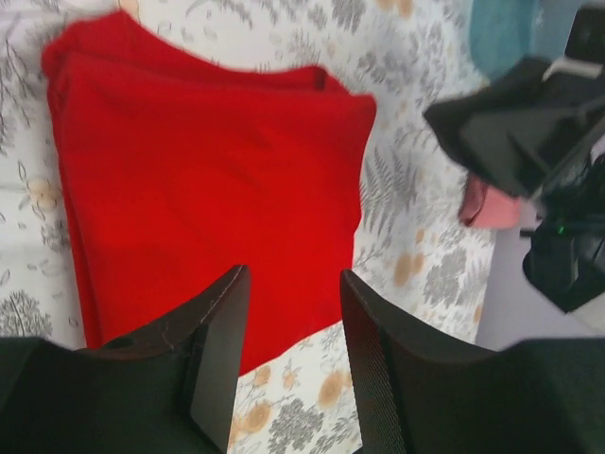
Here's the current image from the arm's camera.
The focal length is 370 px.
[request] Which one is deeper in the image, the spot at pixel (24, 67) or the spot at pixel (351, 130)? Return JSON.
[reply] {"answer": "spot at pixel (351, 130)"}
[request] Depth of the spot at pixel (203, 207) from the viewer in mm? Return JSON.
[reply] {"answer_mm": 226}
[request] How far is the spot at pixel (356, 202) from me, looking through this camera in mm? Return JSON.
[reply] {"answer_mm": 343}
[request] Hey, which is nearer the camera, the spot at pixel (336, 430) or the spot at pixel (575, 286)? Return JSON.
[reply] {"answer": "spot at pixel (575, 286)"}
[request] Distance of the spot at pixel (254, 315) from the lens in mm? Return JSON.
[reply] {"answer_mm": 277}
[request] Quick check: how far is the spot at pixel (24, 67) from the spot at pixel (356, 202) in mm? Return JSON.
[reply] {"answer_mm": 257}
